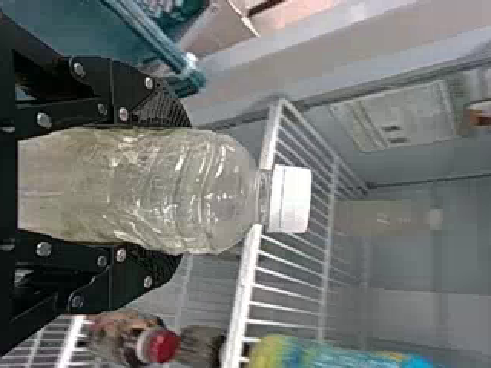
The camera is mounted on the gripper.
To close the gap between the white cap @ x=290, y=178 and the bottle @ x=166, y=189 by moving only the bottle @ x=166, y=189, which way should the arm slide it in the image, right or left? Format: JSON
=> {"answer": "right"}
Which is horizontally closer to the image's left edge, the bottle @ x=166, y=189 or the white cap @ x=290, y=178? Format: JSON
=> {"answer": "the bottle"}
